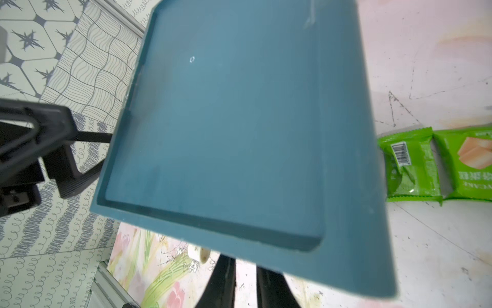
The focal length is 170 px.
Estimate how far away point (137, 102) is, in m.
0.15
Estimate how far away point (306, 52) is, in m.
0.07
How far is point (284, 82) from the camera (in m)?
0.07
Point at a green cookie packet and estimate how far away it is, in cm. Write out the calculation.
Location: (412, 179)
Endpoints: (404, 132), (414, 200)
Size in the image = sqrt((414 - 404)^2 + (200 - 132)^2) = 69 px
Actual size ≈ 7.5 cm
Depth = focal length * actual size / size in the image = 170 * 7.5 / 69 = 18.5 cm
